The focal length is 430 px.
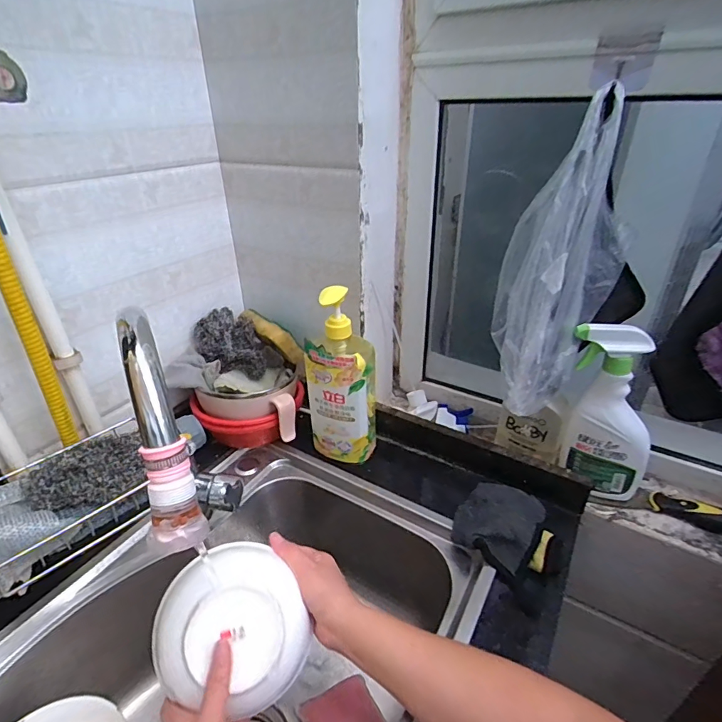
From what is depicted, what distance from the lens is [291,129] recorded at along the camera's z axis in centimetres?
56.5

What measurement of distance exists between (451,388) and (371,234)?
0.311 meters

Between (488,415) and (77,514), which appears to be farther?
(488,415)

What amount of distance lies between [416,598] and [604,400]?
37.1 centimetres

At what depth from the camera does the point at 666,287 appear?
94.1cm

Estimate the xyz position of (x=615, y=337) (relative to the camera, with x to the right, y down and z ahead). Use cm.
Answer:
(30.2, -2.7, 51.1)

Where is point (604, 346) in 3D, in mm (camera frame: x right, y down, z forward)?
(294, -18, 518)

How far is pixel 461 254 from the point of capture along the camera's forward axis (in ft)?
4.183

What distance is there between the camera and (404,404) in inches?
31.34

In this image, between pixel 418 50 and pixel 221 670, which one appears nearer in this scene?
pixel 221 670

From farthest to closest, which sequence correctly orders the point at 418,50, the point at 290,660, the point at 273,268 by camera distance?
the point at 273,268, the point at 418,50, the point at 290,660

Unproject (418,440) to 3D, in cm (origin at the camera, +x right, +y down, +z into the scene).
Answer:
(9.0, 12.4, 67.4)

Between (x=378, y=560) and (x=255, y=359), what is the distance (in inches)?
13.89

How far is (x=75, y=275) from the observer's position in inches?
20.72

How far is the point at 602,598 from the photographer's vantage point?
0.652m

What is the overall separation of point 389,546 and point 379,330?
1.089 ft

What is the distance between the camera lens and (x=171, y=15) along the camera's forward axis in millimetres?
540

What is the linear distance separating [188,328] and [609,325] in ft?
1.950

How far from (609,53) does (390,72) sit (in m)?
0.244

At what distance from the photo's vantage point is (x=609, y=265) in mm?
506

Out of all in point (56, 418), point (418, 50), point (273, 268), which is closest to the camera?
point (56, 418)

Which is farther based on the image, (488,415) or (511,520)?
(488,415)

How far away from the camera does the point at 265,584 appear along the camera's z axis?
1.353 feet
